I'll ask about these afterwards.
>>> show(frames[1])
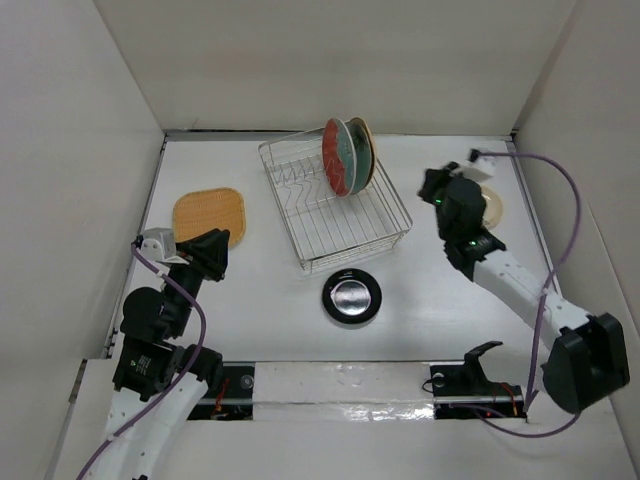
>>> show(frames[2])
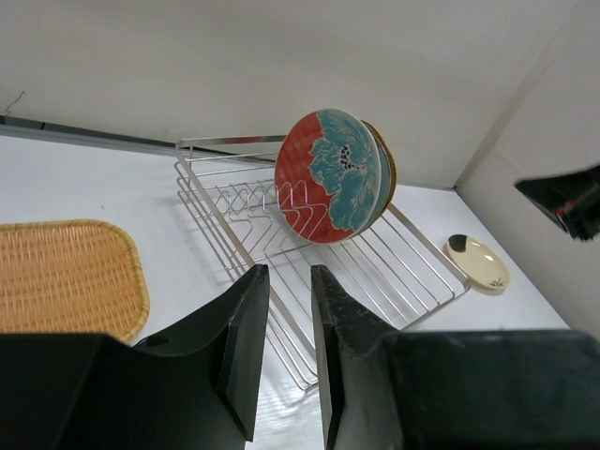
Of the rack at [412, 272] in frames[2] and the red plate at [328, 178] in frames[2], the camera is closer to the red plate.
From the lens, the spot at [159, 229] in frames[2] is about 55.0 cm away.
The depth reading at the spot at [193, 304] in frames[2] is 48.1 cm.
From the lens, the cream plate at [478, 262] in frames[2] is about 80.0 cm away.
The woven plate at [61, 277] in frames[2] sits 42.7 cm from the camera.
